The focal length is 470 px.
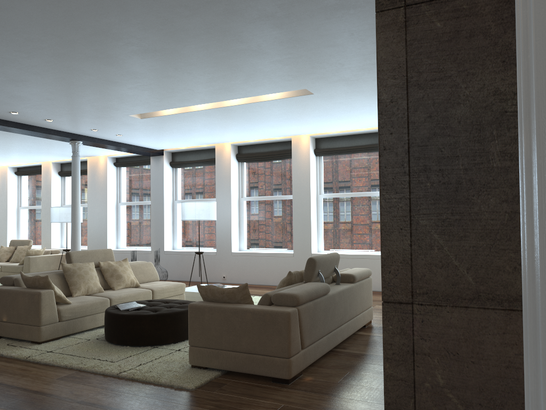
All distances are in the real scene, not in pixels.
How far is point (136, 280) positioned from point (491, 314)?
20.0ft

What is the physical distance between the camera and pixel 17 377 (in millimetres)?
4057

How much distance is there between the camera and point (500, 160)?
4.82 ft

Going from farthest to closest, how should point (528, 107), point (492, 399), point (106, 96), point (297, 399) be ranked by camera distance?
point (106, 96) → point (297, 399) → point (492, 399) → point (528, 107)

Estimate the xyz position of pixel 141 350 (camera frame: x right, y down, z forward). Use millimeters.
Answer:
(-1331, 1472, 4789)

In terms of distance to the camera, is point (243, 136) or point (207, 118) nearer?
point (207, 118)

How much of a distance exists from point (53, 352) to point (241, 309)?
7.23 ft

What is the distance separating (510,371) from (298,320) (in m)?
2.58

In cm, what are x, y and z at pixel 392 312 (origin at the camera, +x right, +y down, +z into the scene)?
(41, 36, 161)

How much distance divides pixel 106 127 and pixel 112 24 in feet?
15.0

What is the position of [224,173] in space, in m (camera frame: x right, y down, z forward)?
(-1.06, -0.69, 10.27)

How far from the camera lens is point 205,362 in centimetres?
412

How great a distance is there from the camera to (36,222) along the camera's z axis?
44.2ft

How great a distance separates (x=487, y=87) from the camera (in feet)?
4.89

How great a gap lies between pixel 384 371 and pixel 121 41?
3903 mm

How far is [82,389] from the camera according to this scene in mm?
3733

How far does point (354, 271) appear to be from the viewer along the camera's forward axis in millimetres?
5612

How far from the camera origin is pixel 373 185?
9163mm

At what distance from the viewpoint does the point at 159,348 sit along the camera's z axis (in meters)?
4.88

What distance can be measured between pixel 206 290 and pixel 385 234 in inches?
113

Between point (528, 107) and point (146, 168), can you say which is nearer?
point (528, 107)

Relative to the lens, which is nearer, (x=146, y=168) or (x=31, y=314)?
(x=31, y=314)

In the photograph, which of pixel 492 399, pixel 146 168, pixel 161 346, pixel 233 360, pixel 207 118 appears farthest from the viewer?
pixel 146 168
